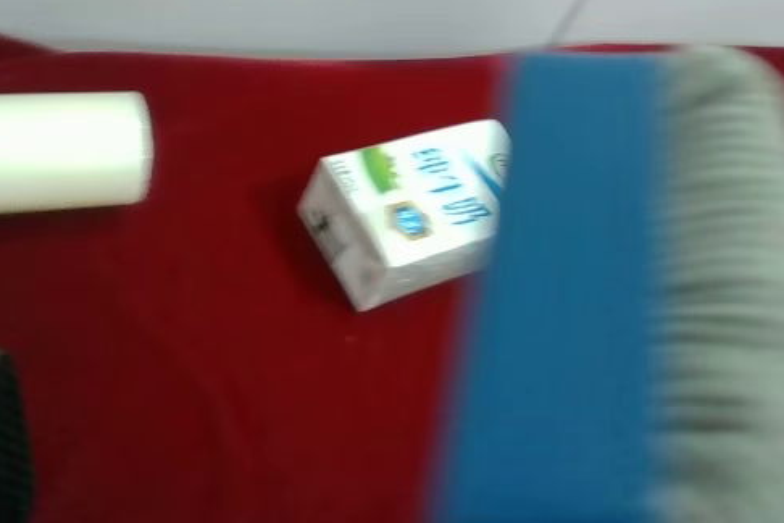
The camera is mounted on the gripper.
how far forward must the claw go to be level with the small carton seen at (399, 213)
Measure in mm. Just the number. 305
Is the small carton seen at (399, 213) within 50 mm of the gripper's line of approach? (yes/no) No.
